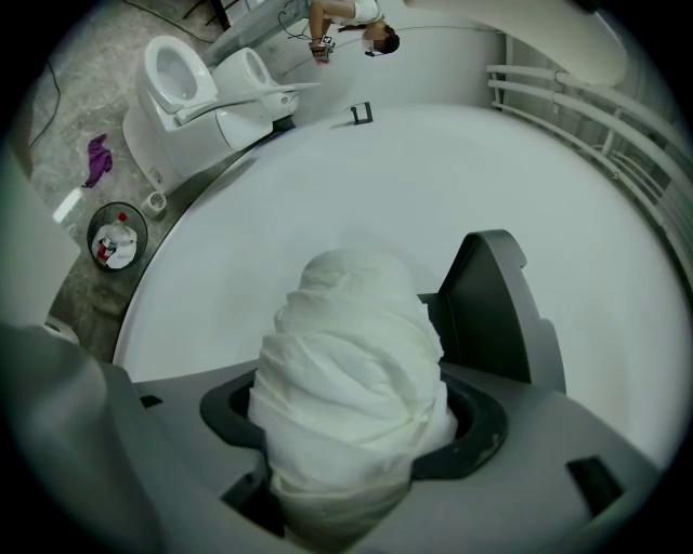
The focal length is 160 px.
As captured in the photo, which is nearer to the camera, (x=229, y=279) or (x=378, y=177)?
(x=229, y=279)

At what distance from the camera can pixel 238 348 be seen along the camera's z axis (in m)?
0.173

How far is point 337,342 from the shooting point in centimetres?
6.0

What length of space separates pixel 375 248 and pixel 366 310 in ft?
0.501

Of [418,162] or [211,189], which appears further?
[211,189]

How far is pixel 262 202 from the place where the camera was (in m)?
0.373

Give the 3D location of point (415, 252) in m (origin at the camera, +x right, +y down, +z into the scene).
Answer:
(0.081, -0.029, 0.188)

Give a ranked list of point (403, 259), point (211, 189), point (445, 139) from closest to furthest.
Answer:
point (403, 259) → point (445, 139) → point (211, 189)

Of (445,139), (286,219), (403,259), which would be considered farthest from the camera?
(445,139)

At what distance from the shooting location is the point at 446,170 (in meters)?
0.269

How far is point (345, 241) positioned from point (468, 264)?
6.16 inches

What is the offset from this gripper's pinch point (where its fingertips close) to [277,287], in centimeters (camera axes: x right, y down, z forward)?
(-8.8, -3.9, 10.4)

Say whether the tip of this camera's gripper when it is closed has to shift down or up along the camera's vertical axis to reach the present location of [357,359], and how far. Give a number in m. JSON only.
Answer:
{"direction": "up", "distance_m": 0.022}

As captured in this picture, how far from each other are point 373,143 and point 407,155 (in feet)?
0.592

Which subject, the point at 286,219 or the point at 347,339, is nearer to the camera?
the point at 347,339

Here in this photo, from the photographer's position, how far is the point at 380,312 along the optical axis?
6.7 cm

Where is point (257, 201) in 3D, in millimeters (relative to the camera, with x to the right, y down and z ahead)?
(-246, -204, 389)

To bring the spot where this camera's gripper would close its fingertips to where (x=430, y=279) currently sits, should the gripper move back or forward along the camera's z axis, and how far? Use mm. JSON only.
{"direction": "forward", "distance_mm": 60}

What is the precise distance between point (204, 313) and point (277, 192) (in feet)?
1.099

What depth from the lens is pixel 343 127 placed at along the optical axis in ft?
2.298

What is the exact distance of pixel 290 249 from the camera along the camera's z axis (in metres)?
0.247

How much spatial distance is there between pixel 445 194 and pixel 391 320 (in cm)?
26.6

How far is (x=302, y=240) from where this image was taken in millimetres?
251

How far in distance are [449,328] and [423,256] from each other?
3.34 inches

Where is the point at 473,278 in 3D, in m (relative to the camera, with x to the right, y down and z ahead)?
(0.092, 0.001, 0.102)

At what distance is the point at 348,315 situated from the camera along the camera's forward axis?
0.213 ft

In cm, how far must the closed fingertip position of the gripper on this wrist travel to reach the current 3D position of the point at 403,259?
13.2
